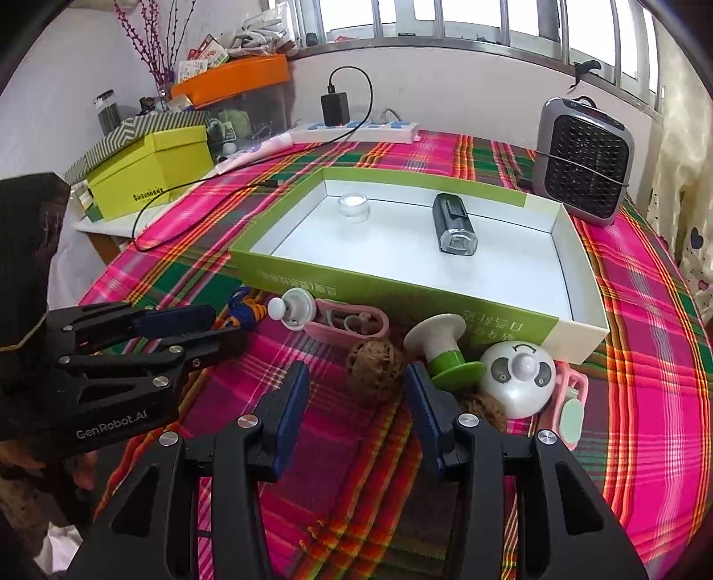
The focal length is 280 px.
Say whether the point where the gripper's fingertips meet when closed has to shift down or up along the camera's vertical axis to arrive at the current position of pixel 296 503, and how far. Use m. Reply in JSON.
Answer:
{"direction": "down", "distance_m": 0.057}

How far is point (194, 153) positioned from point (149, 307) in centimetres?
35.5

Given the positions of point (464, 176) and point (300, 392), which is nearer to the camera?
point (300, 392)

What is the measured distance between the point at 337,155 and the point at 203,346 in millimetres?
355

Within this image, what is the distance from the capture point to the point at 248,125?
48.3 cm

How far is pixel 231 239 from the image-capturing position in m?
0.249

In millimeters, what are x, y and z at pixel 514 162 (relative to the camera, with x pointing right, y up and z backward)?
(255, 220, -345)

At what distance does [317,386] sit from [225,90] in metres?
0.594

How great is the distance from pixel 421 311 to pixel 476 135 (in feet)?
1.809

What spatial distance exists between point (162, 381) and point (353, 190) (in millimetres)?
241

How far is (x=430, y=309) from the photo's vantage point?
139 mm

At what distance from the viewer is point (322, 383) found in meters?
0.142

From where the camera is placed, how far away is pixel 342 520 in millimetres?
92

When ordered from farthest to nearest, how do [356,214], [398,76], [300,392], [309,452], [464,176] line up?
[398,76] → [464,176] → [356,214] → [309,452] → [300,392]

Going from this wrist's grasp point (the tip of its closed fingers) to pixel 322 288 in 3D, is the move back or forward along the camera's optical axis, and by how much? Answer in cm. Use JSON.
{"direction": "forward", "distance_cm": 3.0}

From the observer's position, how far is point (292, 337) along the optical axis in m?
0.164

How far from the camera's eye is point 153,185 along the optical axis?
343 millimetres

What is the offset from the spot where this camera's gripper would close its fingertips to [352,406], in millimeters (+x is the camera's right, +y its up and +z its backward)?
(-2, -17, -2)

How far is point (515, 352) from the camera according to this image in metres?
0.118

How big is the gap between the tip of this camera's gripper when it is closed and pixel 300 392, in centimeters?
4.0

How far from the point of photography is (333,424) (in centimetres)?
12.5

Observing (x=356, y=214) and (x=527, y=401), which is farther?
(x=356, y=214)

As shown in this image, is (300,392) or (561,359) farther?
(561,359)

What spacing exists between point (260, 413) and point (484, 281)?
0.163m

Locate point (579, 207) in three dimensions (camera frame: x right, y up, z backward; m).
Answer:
(0.245, 0.100, -0.212)

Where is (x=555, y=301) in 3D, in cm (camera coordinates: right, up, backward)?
(14.3, -0.2, -15.7)

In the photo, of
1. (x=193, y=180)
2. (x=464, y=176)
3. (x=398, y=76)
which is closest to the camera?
(x=464, y=176)
